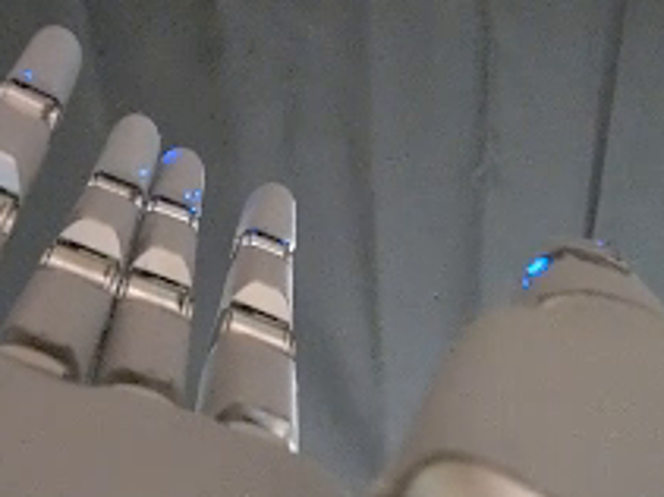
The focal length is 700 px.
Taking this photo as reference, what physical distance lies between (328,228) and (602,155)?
0.654 feet

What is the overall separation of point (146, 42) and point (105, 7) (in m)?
0.034

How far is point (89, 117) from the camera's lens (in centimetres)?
46.3

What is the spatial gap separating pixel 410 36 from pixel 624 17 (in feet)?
0.465

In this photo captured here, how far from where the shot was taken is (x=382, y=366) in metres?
0.613

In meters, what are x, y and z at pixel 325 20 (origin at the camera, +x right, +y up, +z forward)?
(-0.008, 0.142, 0.476)

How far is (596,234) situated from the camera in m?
0.595

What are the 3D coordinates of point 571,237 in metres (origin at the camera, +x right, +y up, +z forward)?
(0.171, 0.009, 0.592)

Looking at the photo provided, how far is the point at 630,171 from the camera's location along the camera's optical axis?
578 mm

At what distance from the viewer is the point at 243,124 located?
49.3 centimetres

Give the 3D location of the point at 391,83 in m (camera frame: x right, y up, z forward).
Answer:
(0.036, 0.107, 0.506)

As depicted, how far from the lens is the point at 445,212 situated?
56.1 centimetres

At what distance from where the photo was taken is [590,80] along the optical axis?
21.23 inches

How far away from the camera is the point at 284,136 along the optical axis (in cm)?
50.5

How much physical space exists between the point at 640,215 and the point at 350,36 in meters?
0.262

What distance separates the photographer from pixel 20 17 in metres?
0.423
